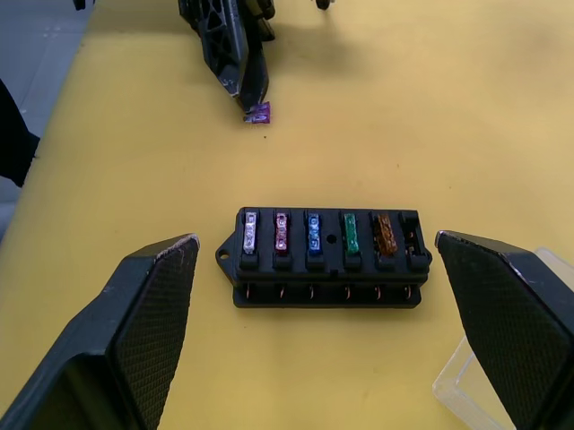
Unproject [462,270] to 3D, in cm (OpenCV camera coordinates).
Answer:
(4.6, 1.5, 9.1)

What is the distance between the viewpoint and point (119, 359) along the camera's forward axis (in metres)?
0.057

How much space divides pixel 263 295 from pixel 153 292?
0.106m

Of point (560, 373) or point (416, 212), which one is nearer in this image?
point (560, 373)

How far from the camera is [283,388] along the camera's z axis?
0.541ft

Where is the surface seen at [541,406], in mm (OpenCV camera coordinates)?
(46, 36, 64)

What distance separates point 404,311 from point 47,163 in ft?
0.777

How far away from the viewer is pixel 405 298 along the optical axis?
0.175 meters

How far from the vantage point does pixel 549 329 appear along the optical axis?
0.197ft

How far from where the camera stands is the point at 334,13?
0.303 m

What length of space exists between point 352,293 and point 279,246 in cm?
4.5

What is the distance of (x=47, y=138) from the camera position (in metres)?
0.239

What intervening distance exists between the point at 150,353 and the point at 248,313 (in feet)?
0.384

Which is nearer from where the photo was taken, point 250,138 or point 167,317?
point 167,317

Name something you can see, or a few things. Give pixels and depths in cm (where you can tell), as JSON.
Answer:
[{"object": "black fuse box", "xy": [325, 279], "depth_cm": 16.6}, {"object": "clear cover", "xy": [475, 385]}]

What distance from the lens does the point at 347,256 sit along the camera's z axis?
163 millimetres

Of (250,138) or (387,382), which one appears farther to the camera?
(250,138)

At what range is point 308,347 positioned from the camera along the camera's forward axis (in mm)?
175
